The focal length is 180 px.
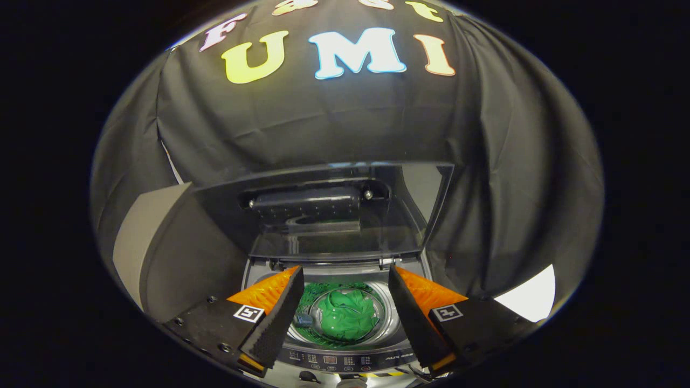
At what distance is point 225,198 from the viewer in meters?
0.209

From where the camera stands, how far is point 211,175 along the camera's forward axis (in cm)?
72.9

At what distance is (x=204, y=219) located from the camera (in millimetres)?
240

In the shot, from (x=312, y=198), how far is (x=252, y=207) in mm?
94

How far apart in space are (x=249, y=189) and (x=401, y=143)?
0.700m

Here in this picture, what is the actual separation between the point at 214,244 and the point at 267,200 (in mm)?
194

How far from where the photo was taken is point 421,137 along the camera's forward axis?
0.717 meters

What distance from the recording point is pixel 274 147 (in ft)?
2.318

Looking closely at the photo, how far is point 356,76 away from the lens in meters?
0.520

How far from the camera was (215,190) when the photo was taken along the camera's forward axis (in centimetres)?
19.9

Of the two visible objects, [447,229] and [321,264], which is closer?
[321,264]

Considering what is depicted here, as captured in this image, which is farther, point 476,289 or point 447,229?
point 447,229

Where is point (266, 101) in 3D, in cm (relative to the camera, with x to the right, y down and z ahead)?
(-35.2, -48.2, 56.4)

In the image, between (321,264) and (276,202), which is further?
(321,264)

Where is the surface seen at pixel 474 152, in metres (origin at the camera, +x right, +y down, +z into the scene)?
(0.623, -0.281, 0.693)

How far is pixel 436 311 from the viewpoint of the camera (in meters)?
0.067

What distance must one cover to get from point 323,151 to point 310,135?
0.101 metres
